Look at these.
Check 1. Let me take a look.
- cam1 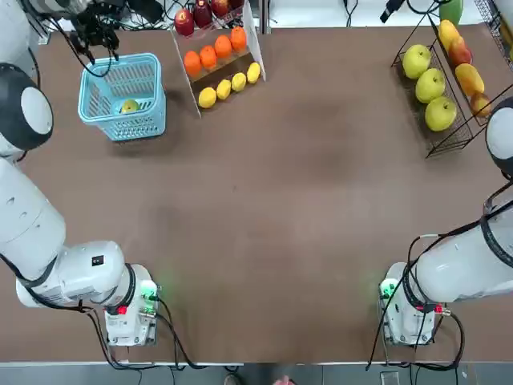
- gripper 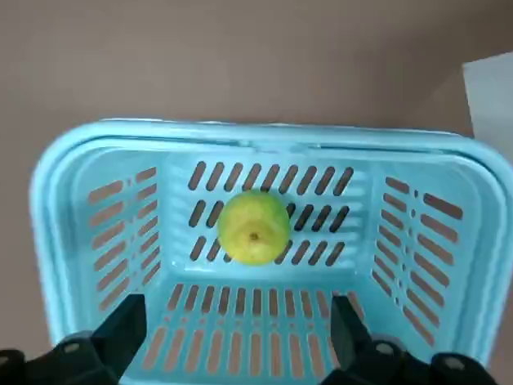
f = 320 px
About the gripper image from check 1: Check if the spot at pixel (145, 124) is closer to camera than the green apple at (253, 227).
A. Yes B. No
A. Yes
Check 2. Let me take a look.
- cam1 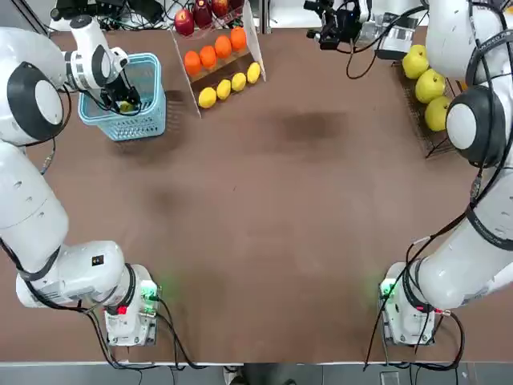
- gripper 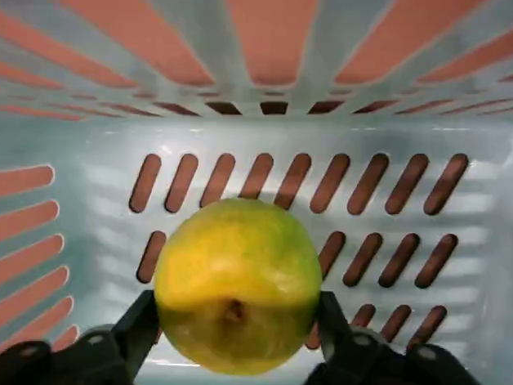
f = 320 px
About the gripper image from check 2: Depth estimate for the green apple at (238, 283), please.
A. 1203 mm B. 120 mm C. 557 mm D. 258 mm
B. 120 mm
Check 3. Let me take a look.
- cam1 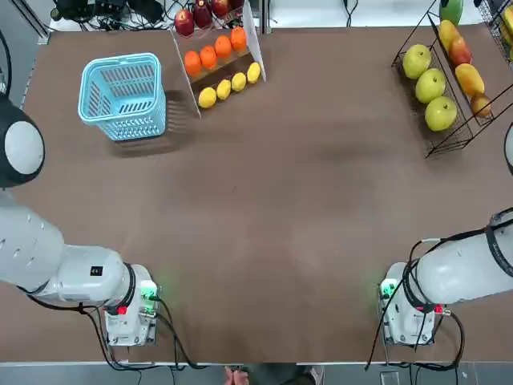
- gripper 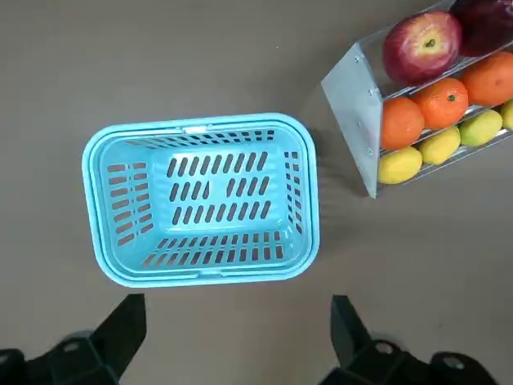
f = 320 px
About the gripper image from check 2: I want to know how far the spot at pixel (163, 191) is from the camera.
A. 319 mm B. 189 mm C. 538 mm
B. 189 mm
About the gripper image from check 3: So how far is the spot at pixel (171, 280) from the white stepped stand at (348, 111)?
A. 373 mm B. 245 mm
A. 373 mm
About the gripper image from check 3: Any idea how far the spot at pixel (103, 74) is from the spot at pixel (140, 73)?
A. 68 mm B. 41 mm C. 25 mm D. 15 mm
A. 68 mm
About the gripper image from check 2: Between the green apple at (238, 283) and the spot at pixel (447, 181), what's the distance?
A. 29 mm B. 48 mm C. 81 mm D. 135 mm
D. 135 mm
